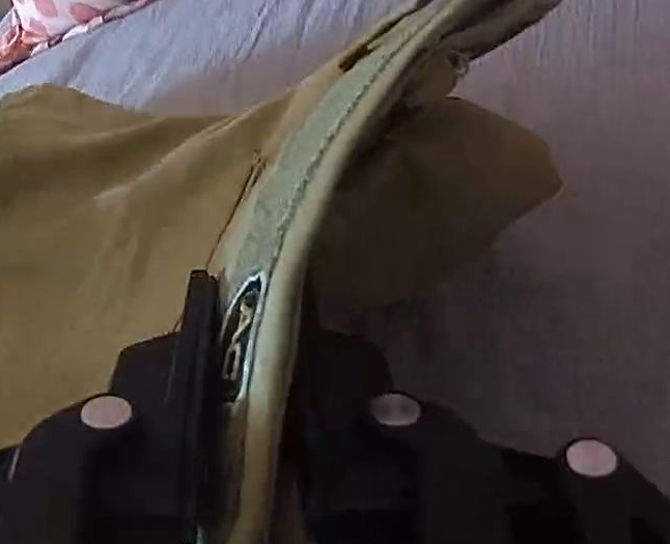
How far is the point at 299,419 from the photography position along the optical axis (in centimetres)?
8.9

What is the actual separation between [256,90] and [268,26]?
0.179ft

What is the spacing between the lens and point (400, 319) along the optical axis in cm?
18.1

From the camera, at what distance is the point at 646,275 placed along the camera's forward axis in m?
0.152

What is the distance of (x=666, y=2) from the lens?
0.190 m

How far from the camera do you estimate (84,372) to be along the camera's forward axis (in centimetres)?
19.8

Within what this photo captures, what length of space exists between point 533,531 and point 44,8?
0.521 m

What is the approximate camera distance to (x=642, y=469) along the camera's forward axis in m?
0.128

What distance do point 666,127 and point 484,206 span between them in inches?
3.00

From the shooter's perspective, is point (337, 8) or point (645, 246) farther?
point (337, 8)

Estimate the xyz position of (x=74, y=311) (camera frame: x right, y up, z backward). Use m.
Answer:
(-0.093, -0.017, -0.218)

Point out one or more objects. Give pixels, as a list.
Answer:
- waistband (355, 116)

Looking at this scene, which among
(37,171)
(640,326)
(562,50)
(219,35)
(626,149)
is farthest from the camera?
(219,35)

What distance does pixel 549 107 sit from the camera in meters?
0.196

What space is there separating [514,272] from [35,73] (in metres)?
0.432

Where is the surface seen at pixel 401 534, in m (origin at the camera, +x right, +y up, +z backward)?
(0.009, -0.034, -0.078)

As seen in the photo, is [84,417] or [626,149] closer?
[84,417]

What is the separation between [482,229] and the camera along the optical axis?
141 millimetres
